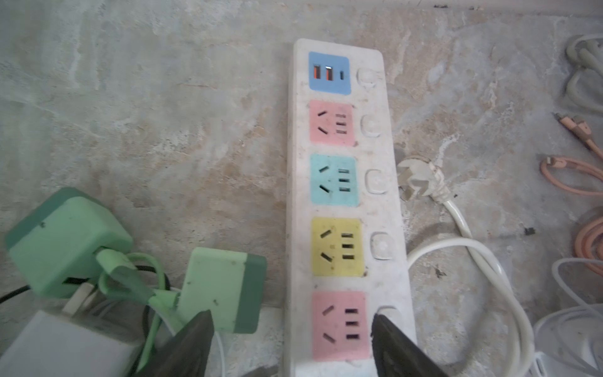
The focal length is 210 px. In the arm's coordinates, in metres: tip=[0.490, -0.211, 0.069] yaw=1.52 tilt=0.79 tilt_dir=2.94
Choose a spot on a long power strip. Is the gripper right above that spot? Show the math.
Long power strip: pixel (346, 249)
Going straight down, the gripper lands at: (277, 304)
Offset right in the picture ≈ 0.040 m
Offset up in the picture ≈ 0.032 m
Picture right, in the arm's axes = (cos(yaw), sin(yaw)) = (cos(1.52), sin(1.52)) = (0.051, 0.999)
Picture up, in the arm's axes = (-sin(yaw), cos(yaw)) = (-0.999, 0.051)
Move = offset right × picture right + offset up × picture up = 0.040 × (0.051, 0.999) + 0.032 × (-0.999, 0.051) = (-0.030, 0.042) m
Target = tip + move = (0.490, -0.211) + (-0.030, 0.042) = (0.460, -0.169) m
Distance to move = √((-0.030)² + 0.042²) = 0.052 m
Lined up (within 0.02 m)? 0.052 ≥ 0.02, so no
